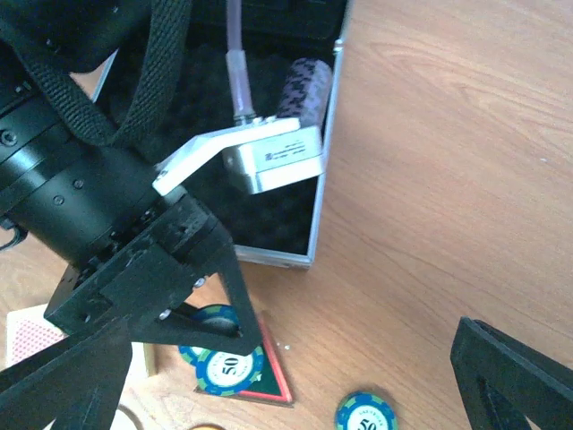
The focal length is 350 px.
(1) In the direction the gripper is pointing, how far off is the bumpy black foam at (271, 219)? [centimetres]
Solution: Around 17.3 cm
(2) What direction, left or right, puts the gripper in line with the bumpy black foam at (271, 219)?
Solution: Left
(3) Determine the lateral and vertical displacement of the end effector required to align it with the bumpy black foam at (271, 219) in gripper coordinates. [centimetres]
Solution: Left by 1.6 cm and down by 5.1 cm
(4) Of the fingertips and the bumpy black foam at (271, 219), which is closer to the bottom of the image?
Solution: The fingertips
